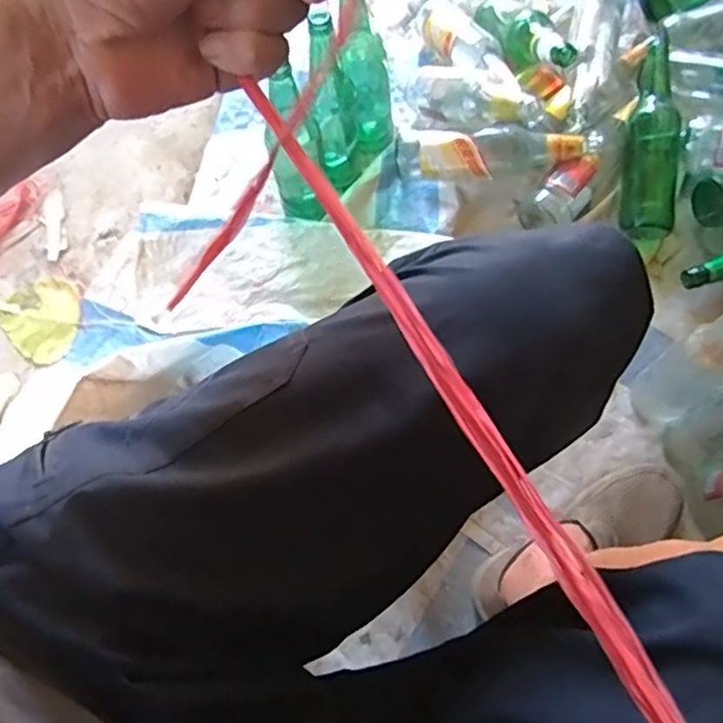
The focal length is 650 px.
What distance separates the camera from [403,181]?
945mm

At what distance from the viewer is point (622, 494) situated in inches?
29.30

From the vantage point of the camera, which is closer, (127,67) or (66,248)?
(127,67)

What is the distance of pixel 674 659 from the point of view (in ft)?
0.866

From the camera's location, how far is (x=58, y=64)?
10.07 inches

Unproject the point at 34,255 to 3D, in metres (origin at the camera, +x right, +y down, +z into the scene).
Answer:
(-0.464, -0.150, 0.927)

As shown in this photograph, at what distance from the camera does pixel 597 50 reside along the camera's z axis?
0.930 meters

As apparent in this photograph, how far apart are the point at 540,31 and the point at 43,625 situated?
88.0 cm

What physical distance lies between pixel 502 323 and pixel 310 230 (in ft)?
2.081

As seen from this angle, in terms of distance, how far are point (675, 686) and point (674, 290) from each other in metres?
0.756

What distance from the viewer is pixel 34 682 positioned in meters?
0.299

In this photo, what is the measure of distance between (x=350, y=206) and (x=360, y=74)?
0.206 meters

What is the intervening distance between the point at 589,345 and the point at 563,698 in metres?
0.158

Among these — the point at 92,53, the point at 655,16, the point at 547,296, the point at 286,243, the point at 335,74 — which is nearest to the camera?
the point at 92,53

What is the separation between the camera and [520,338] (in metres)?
0.289

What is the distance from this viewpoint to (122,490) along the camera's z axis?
303 millimetres

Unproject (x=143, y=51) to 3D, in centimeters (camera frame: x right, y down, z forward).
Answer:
(-9.0, -12.8, 27.0)

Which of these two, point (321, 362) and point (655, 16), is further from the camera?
point (655, 16)

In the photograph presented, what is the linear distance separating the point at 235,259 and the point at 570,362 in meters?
0.651

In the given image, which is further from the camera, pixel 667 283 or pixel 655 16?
pixel 655 16

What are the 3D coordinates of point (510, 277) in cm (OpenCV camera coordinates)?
(6.8, -3.9, 30.0)

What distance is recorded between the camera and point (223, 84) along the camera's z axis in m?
0.309

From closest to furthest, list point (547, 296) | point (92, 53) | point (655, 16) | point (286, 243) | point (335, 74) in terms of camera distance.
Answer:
point (92, 53)
point (547, 296)
point (335, 74)
point (286, 243)
point (655, 16)
